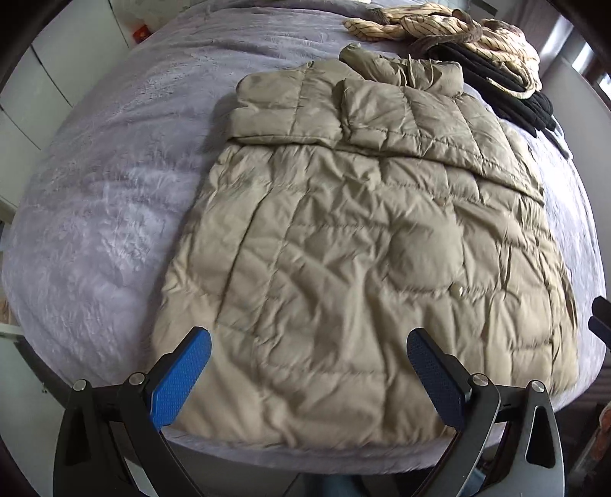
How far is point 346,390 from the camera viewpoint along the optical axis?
155mm

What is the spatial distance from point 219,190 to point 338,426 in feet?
0.813

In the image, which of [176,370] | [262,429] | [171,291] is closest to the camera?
[176,370]

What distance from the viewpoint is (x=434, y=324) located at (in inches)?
6.70

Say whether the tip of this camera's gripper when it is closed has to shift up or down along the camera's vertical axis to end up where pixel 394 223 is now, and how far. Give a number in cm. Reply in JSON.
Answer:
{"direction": "up", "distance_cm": 7.1}

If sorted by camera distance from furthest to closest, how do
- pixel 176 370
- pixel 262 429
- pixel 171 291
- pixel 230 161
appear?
pixel 230 161, pixel 171 291, pixel 262 429, pixel 176 370

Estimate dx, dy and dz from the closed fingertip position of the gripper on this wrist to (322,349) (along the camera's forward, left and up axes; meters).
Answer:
(0.037, -0.011, -0.029)

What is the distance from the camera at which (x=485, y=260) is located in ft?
0.654

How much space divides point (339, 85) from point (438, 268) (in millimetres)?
275

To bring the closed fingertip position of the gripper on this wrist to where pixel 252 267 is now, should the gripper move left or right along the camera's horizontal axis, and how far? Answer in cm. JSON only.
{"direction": "left", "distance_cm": 4.7}

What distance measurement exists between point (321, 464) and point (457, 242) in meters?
0.256

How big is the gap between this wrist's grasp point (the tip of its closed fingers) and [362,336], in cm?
6.2

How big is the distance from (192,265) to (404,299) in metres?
0.189

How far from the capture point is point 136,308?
20.7 centimetres

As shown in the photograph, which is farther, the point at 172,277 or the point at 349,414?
the point at 172,277

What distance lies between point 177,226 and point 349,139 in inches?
8.73

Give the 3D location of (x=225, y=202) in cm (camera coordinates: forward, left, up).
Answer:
(21.4, 7.9, 5.9)

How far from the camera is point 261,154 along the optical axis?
249 mm

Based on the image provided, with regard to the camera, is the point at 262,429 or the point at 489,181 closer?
the point at 262,429

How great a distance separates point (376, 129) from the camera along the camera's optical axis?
243 mm

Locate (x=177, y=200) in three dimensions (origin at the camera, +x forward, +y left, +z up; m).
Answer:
(0.252, 0.158, 0.077)

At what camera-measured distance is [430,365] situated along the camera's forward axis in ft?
0.262

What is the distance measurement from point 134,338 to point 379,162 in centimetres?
33.3

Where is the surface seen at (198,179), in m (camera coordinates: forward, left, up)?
(0.263, 0.137, 0.105)

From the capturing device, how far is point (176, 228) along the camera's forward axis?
24.0 cm

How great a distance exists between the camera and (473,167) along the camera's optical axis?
9.05 inches

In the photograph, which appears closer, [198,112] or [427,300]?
[427,300]
